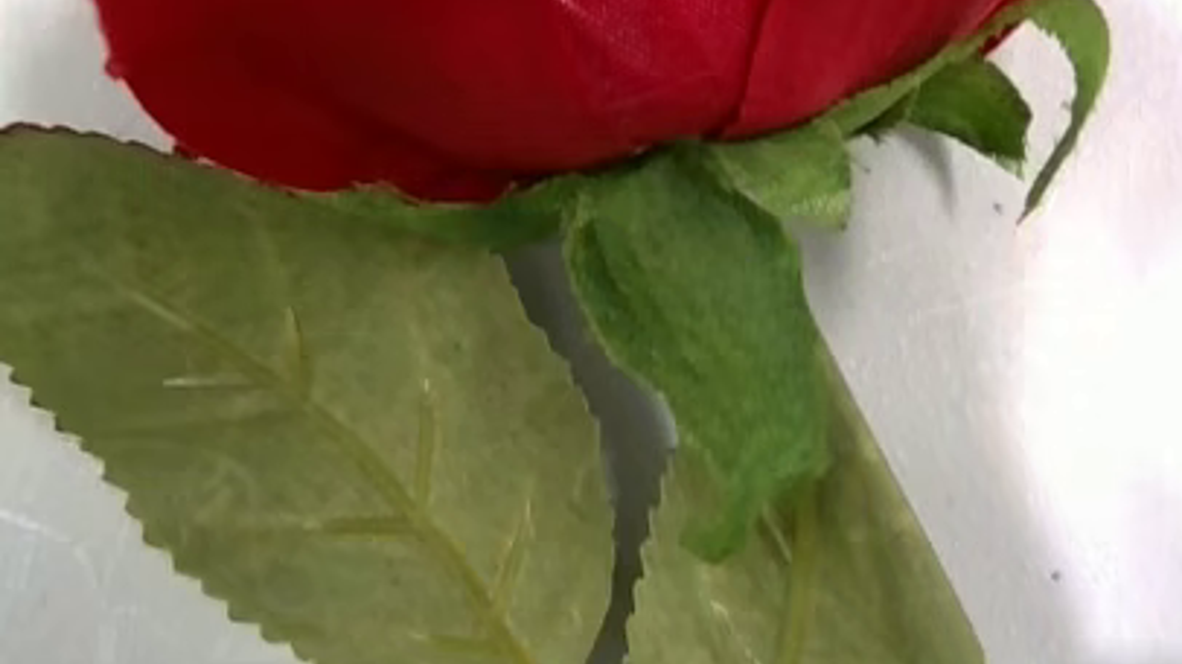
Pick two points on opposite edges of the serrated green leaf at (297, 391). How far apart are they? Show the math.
True size ~ 3.7 cm
Edges: (230, 607), (352, 218)
Apparent size = sqrt((352 - 230)**2 + (607 - 218)**2) = 408 px
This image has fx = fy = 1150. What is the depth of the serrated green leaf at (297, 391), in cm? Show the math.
Depth = focal length * true size / apparent size = 1150 * 3.7 / 408 = 10.4 cm
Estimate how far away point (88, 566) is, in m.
0.11
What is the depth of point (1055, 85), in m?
0.12
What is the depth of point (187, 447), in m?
0.10
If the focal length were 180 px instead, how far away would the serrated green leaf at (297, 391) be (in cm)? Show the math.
Depth = focal length * true size / apparent size = 180 * 3.7 / 408 = 1.6 cm
